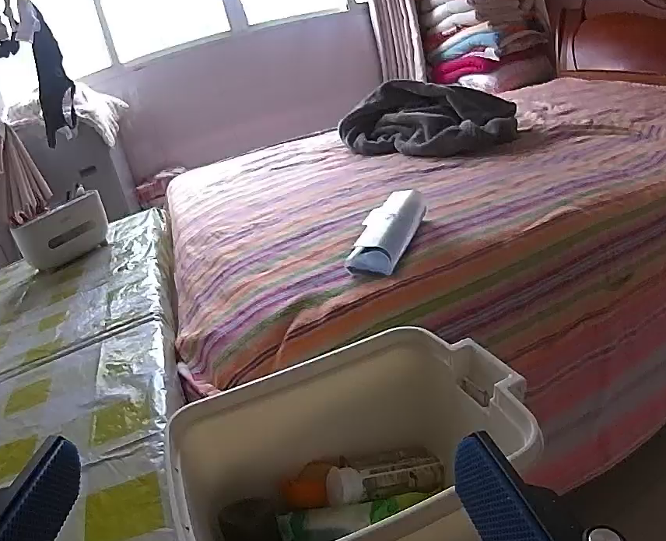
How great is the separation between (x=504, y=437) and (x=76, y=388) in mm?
382

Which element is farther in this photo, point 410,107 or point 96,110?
point 96,110

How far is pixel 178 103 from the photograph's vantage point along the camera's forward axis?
2601 mm

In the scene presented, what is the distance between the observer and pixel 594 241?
0.520 m

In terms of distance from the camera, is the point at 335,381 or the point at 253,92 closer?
the point at 335,381

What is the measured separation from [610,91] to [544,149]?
1066mm

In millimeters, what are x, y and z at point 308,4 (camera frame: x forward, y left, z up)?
(2729, 102, 1707)

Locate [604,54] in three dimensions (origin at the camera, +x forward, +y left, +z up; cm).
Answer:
(183.3, -131.4, 102.8)

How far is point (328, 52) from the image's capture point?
2813 mm

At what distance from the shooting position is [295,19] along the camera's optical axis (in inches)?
106.11

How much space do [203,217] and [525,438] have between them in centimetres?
80.7

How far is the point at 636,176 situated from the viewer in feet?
2.063

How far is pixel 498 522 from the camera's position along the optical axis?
88 mm

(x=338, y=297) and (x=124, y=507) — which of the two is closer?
(x=124, y=507)

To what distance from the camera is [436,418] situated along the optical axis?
0.362 metres

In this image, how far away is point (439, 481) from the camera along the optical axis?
1.201ft

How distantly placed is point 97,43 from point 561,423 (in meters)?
2.885

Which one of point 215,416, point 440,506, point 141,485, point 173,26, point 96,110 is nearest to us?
point 440,506

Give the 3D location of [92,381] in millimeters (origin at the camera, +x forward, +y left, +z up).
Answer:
(414, 232, -106)

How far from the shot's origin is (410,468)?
1.185 ft

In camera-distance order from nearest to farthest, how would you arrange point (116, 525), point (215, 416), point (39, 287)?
point (116, 525) → point (215, 416) → point (39, 287)

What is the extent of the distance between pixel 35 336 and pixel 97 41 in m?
2.483

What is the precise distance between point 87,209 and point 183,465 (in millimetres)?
769
